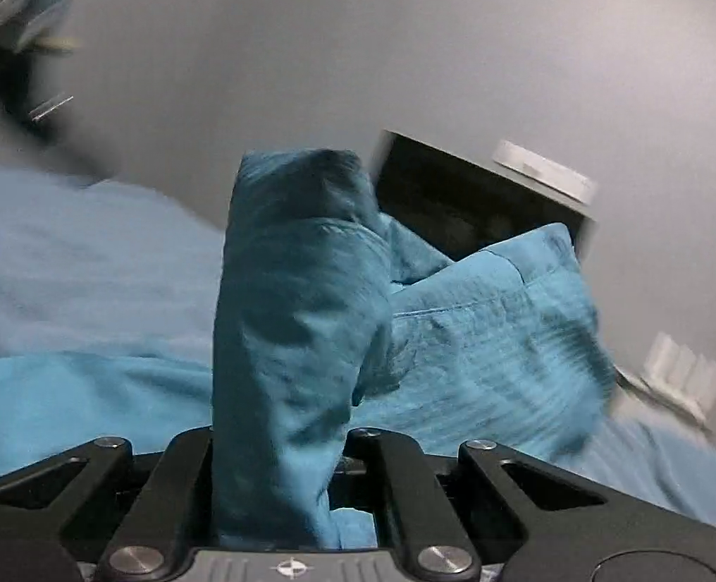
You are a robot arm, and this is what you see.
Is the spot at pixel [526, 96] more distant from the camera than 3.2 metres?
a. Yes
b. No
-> b
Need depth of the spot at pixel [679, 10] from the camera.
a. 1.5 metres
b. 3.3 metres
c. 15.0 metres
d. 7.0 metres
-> a
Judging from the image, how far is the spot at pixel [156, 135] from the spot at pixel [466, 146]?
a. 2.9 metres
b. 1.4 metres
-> b
